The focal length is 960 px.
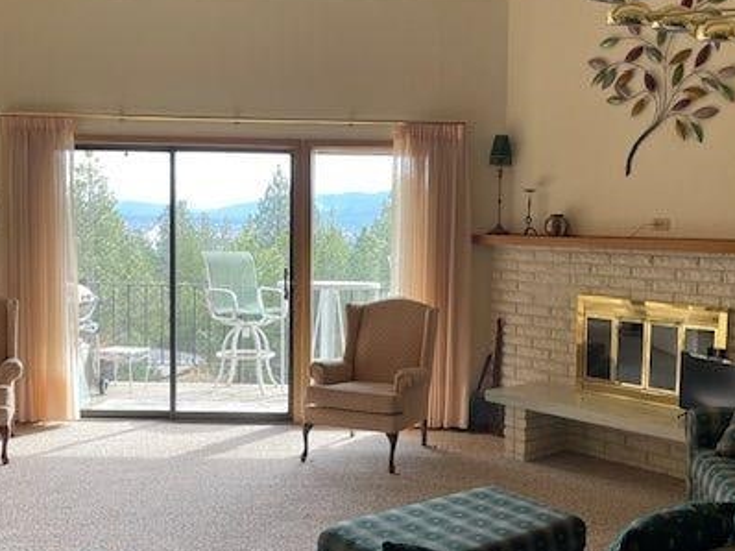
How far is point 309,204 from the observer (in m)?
6.84

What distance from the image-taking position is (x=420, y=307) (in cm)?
625

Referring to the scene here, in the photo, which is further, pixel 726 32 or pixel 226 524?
pixel 226 524

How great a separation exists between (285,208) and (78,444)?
214cm

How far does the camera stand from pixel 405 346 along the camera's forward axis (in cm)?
624

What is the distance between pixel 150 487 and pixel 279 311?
1987 mm

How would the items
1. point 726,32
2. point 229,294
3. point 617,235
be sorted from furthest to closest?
1. point 229,294
2. point 617,235
3. point 726,32

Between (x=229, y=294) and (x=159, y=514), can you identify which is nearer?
(x=159, y=514)

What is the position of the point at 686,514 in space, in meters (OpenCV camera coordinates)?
(0.76, 0.57, 2.24)

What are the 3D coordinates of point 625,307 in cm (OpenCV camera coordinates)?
(159, 20, 582)

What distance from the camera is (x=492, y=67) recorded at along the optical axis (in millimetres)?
6699

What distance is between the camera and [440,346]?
21.9 feet

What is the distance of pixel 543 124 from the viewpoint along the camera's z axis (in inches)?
253

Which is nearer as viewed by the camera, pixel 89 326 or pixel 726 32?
pixel 726 32

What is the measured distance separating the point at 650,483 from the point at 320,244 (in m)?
2.86

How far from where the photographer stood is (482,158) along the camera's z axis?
6.73 m

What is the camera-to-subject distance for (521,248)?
6526 mm

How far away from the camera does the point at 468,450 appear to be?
6.20m

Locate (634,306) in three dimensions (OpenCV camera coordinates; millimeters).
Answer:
(1628, 186, 5765)

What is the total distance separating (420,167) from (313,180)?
2.61 feet

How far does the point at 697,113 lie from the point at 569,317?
152 centimetres

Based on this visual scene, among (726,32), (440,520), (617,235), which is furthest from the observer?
(617,235)

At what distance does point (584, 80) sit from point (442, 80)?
1.05 m
